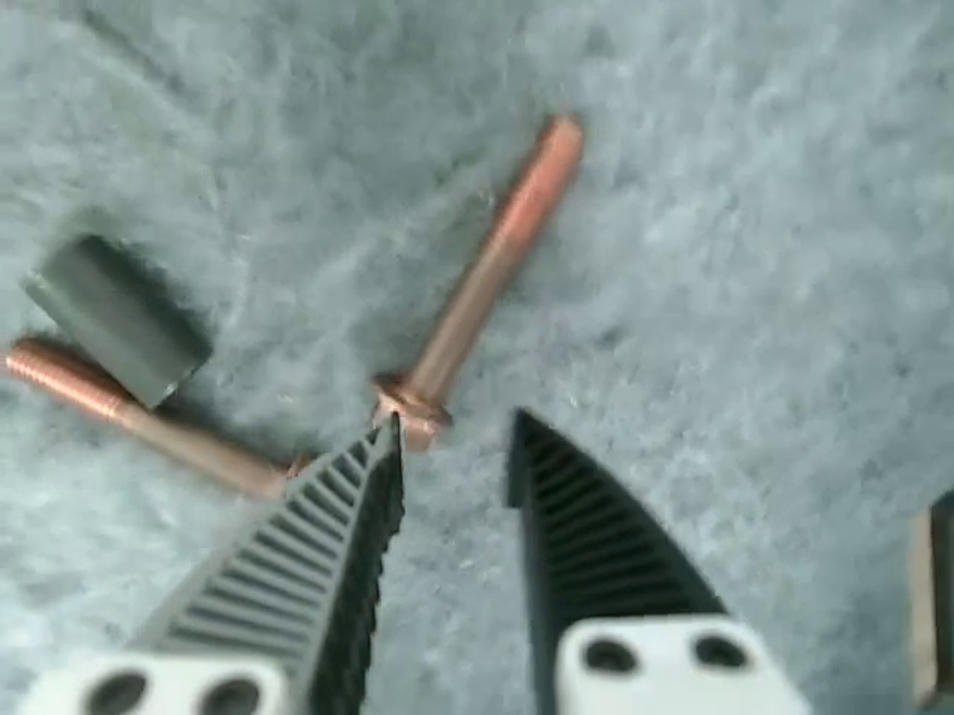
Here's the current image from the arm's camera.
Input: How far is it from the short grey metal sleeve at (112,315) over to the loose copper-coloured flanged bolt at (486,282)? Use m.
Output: Roughly 0.077 m
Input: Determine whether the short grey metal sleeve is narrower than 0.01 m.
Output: Nope
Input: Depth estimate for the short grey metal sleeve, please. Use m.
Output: Roughly 0.139 m
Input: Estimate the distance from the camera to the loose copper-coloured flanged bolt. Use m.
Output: Roughly 0.138 m
